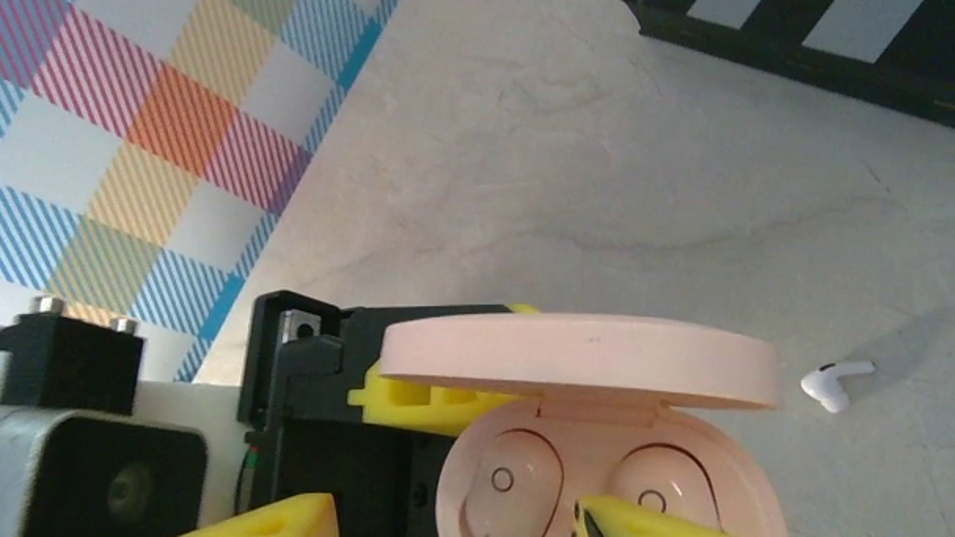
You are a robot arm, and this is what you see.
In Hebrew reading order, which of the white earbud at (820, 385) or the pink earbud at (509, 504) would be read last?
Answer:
the pink earbud
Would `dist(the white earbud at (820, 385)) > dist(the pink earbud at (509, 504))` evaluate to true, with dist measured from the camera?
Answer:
yes
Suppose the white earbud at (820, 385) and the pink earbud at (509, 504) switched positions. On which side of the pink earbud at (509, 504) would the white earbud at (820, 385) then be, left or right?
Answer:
left
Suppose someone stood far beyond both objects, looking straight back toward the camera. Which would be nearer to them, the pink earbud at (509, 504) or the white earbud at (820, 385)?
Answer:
the white earbud
